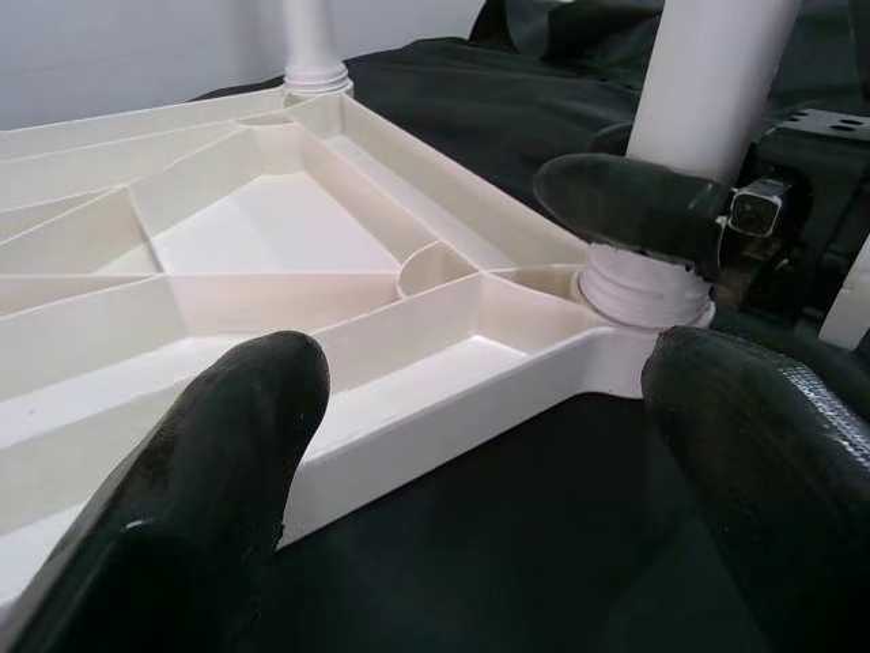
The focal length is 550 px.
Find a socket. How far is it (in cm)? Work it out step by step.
Position in the image: (639, 287)
Edge pixels: (577, 275), (711, 311)
Span in the image = sqrt((711 - 577)^2 + (311 - 275)^2) = 139 px
Actual span ≈ 4.9 cm
Distance from the camera = focal length * actual span / span in the image = 550 * 4.9 / 139 = 19.4 cm
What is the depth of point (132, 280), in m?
0.21
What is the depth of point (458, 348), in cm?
22.5
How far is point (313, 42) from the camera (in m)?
0.36
